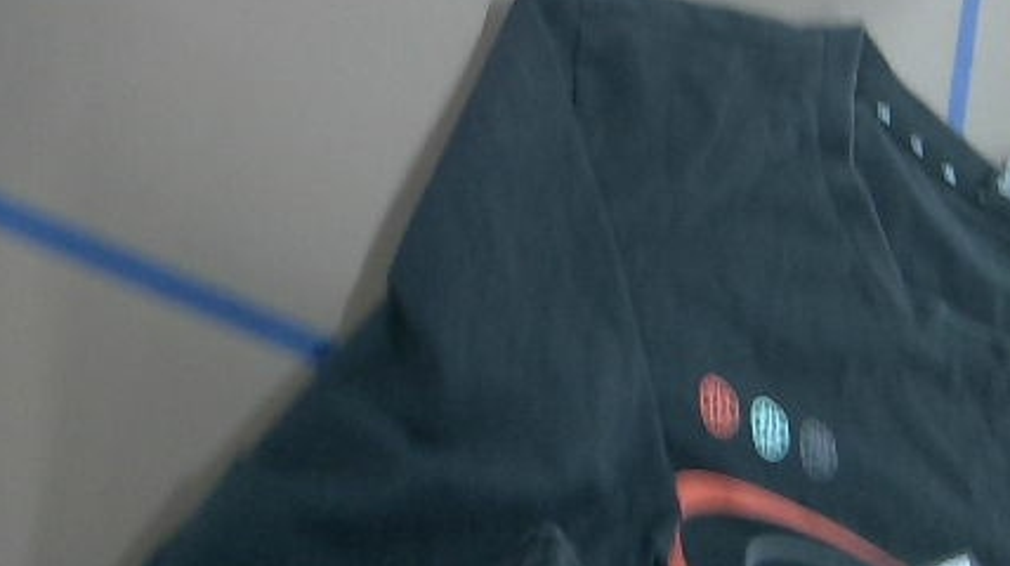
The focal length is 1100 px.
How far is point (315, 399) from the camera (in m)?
0.354
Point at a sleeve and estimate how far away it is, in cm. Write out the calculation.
Position in the image: (482, 413)
Endpoints: (357, 333), (667, 535)
Span in pixels = sqrt((667 - 357)**2 + (535 - 333)**2) = 370 px
True span ~ 13.1 cm
Distance from the camera = focal length * true span / span in pixels = 1100 * 13.1 / 370 = 38.9 cm
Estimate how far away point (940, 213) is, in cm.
47.5
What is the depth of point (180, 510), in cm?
33.2
